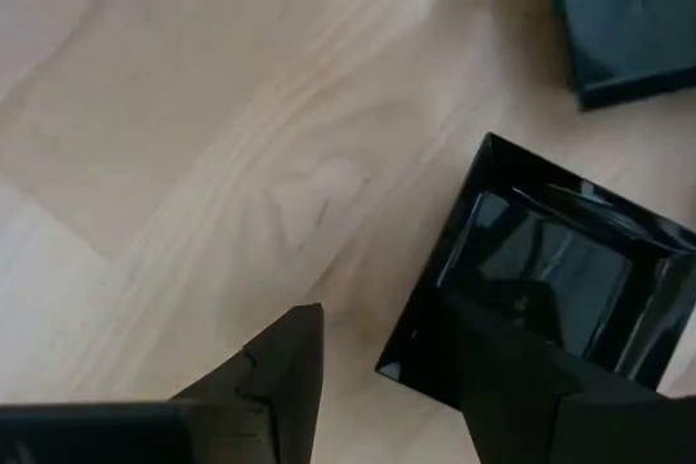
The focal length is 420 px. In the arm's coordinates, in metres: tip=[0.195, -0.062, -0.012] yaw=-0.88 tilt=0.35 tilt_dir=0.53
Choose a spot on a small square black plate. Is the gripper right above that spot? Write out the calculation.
Small square black plate: pixel (652, 45)
Spot straight below the gripper: (375, 304)
Offset right in the picture ≈ 0.074 m
Offset up in the picture ≈ 0.070 m
Picture right, in the arm's axes = (cos(yaw), sin(yaw)) = (cos(-0.88), sin(-0.88)) = (0.637, -0.771)
Picture up, in the arm's axes = (-sin(yaw), cos(yaw)) = (0.771, 0.637)
Move = offset right × picture right + offset up × picture up = 0.074 × (0.637, -0.771) + 0.070 × (0.771, 0.637) = (0.101, -0.012) m
Goal = tip + move = (0.195, -0.062) + (0.101, -0.012) = (0.296, -0.074) m
Length of the move = √(0.101² + (-0.012)²) = 0.102 m
Lined up (within 0.02 m)? 0.102 ≥ 0.02, so no
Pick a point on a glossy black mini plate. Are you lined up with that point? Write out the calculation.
Glossy black mini plate: pixel (556, 257)
Spot straight below the gripper: (375, 304)
Offset right in the picture ≈ 0.048 m
Offset up in the picture ≈ 0.014 m
Picture right, in the arm's axes = (cos(yaw), sin(yaw)) = (cos(-0.88), sin(-0.88)) = (0.637, -0.771)
Picture up, in the arm's axes = (-sin(yaw), cos(yaw)) = (0.771, 0.637)
Move = offset right × picture right + offset up × picture up = 0.048 × (0.637, -0.771) + 0.014 × (0.771, 0.637) = (0.041, -0.028) m
Goal = tip + move = (0.195, -0.062) + (0.041, -0.028) = (0.236, -0.090) m
Length of the move = √(0.041² + (-0.028)²) = 0.050 m
Lined up (within 0.02 m)? 0.050 ≥ 0.02, so no
